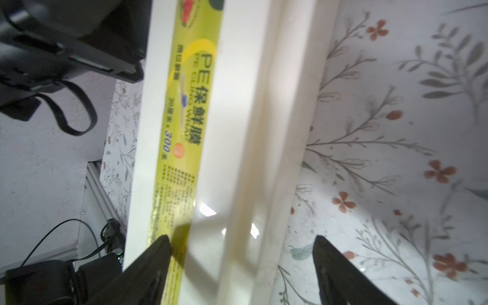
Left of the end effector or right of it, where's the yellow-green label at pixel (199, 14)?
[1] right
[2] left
[2]
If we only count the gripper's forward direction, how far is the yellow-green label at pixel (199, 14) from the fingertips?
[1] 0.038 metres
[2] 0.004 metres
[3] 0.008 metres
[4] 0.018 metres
[1]
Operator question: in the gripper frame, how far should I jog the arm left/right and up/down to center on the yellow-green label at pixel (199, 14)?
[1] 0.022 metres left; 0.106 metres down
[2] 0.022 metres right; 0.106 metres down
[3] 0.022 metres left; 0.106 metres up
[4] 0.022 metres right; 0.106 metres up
[3]
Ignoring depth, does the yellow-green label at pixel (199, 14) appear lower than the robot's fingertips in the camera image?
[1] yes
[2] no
[2]
